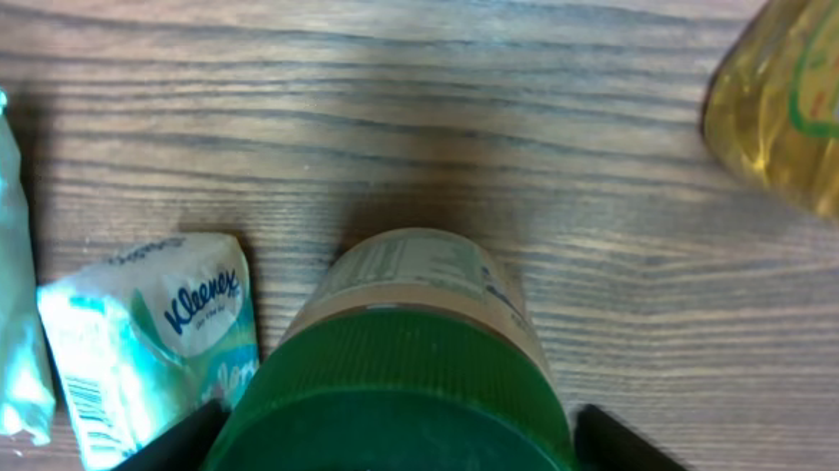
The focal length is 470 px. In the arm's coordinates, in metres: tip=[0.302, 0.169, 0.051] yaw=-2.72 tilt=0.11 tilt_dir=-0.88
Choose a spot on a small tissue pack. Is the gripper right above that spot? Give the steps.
Small tissue pack: pixel (155, 344)
Going straight down, the gripper lands at: (421, 305)
Offset right in the picture ≈ -0.060 m
Offset up in the picture ≈ 0.010 m, after correcting for the viewing angle (in raw pixels, the point is below the landing spot)
Picture right, in the arm's axes = (cos(yaw), sin(yaw)) = (cos(-2.72), sin(-2.72)) = (-0.912, -0.409)
Picture up, in the arm's axes = (-sin(yaw), cos(yaw)) = (0.409, -0.912)
Move = offset right * picture right + offset up * picture up = -0.060 * (-0.912, -0.409) + 0.010 * (0.409, -0.912) = (0.059, 0.015) m
Target = tip + move = (0.302, 0.169) + (0.059, 0.015) = (0.361, 0.184) m
Length of the move = sqrt(0.059^2 + 0.015^2) = 0.061 m
Lined up (within 0.02 m)? 0.061 >= 0.02, so no
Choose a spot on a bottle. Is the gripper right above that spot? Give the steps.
Bottle: pixel (393, 431)
Going straight down, the gripper lands at: (421, 305)
Offset right in the picture ≈ -0.003 m
Offset up in the picture ≈ 0.019 m, after correcting for the viewing angle (in raw pixels, the point is below the landing spot)
Picture right, in the arm's axes = (cos(yaw), sin(yaw)) = (cos(-2.72), sin(-2.72)) = (-0.912, -0.409)
Picture up, in the arm's axes = (-sin(yaw), cos(yaw)) = (0.409, -0.912)
Move = offset right * picture right + offset up * picture up = -0.003 * (-0.912, -0.409) + 0.019 * (0.409, -0.912) = (0.011, -0.016) m
Target = tip + move = (0.302, 0.169) + (0.011, -0.016) = (0.313, 0.153) m
Length of the move = sqrt(0.011^2 + (-0.016)^2) = 0.019 m
Lined up (within 0.02 m)? 0.019 < 0.02, so yes
